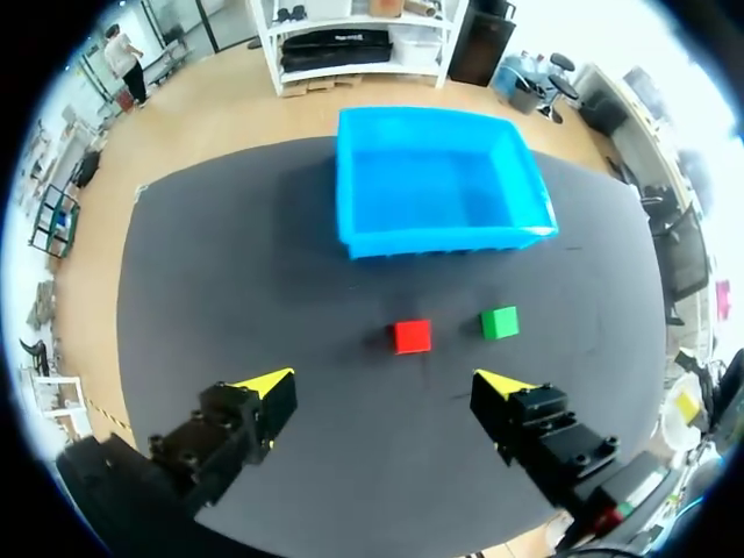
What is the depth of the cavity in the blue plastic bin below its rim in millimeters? About 69 millimeters.
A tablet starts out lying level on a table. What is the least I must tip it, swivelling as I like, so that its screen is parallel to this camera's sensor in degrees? About 13°.
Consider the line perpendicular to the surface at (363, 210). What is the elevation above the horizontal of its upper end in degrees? About 88°.
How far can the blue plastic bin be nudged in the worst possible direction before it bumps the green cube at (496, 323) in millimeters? About 63 millimeters.
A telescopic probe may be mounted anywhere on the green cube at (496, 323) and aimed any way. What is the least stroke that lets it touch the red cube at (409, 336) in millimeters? About 68 millimeters.
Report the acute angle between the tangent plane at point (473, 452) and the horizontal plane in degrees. About 0°.
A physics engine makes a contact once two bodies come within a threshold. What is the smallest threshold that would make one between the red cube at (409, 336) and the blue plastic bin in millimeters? About 64 millimeters.
